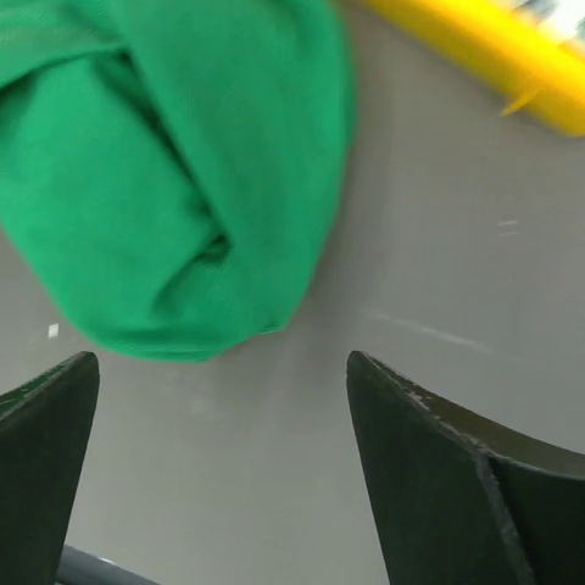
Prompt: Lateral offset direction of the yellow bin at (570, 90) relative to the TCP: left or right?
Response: Right.

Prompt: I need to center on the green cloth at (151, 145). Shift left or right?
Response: Left.

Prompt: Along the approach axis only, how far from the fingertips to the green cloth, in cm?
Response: 8.6 cm.

